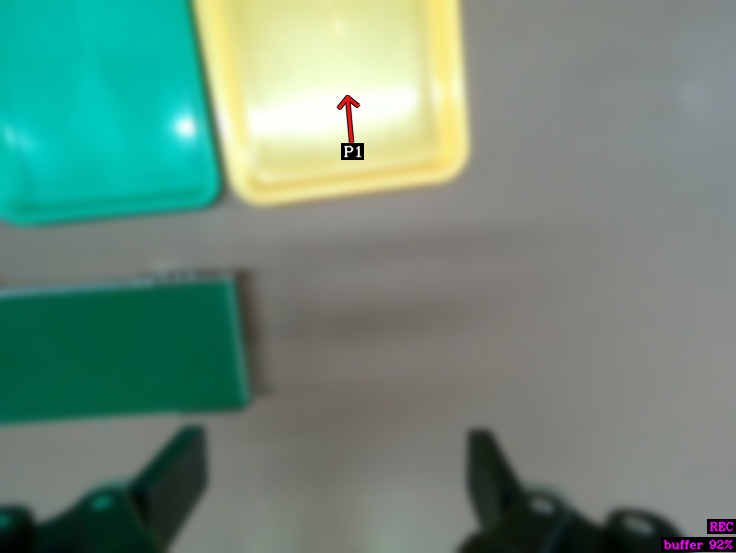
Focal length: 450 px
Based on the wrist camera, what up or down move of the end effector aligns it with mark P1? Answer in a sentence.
Seen from the wrist camera, mark P1 sits off the gripper axis vertically, at 220 millimetres up.
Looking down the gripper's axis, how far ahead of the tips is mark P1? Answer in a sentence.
Only counting the approach direction, mark P1 is forward of the fingertip plane by 356 millimetres.
